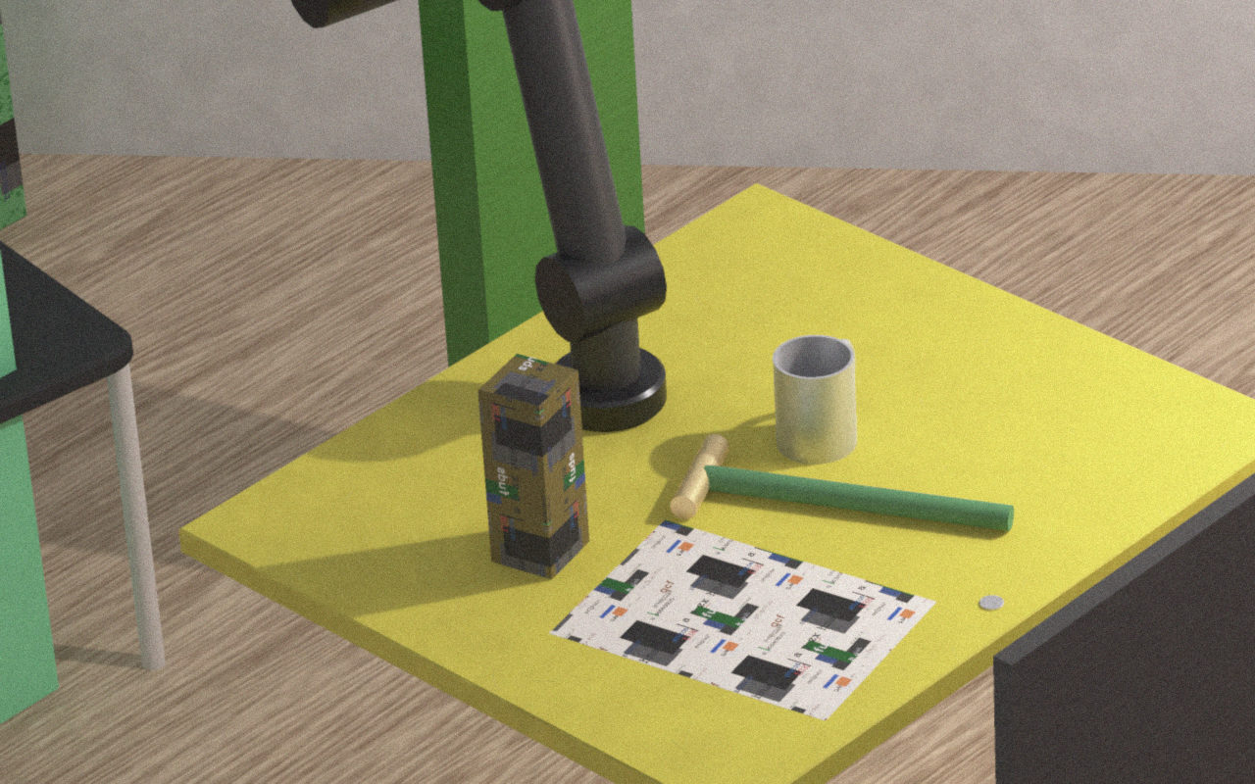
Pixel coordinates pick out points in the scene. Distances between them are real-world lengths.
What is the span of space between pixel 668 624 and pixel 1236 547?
66.3cm

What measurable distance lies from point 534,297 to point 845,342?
115.4 cm

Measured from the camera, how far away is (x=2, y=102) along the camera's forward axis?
7403 millimetres

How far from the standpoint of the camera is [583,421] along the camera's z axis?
540.1 cm

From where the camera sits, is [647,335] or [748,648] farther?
[647,335]

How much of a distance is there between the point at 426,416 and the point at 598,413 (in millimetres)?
179

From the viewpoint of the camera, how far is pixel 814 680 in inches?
198.48

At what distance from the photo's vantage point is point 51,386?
6.313 m

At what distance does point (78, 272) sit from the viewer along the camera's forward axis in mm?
7388

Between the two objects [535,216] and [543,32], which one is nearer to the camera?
[543,32]

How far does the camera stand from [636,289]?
210.53 inches

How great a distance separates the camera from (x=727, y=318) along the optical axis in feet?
18.271

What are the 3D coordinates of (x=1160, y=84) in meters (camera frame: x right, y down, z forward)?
(0.716, -0.413, 7.383)

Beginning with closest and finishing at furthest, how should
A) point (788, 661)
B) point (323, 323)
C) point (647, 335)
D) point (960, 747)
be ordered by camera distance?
1. point (788, 661)
2. point (647, 335)
3. point (960, 747)
4. point (323, 323)

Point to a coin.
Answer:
[991,603]

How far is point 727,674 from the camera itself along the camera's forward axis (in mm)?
5056

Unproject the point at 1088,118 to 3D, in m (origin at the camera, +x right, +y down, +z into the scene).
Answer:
(0.624, -0.370, 7.424)

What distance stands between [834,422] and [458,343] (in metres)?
1.234
